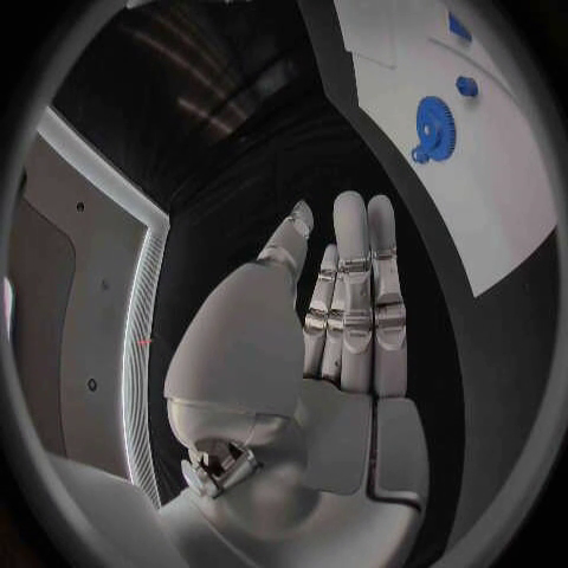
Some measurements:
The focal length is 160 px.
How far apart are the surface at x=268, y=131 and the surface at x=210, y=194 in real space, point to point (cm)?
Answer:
Just about 61.8 centimetres.
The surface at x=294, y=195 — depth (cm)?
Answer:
About 85.5 centimetres from the camera.
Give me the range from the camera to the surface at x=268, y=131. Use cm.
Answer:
Looks like 101.4 centimetres.
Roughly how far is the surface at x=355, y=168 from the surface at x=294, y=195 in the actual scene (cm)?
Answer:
It comes to 36.1 centimetres.
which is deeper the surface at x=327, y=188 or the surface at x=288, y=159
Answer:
The surface at x=288, y=159 is the more distant one.
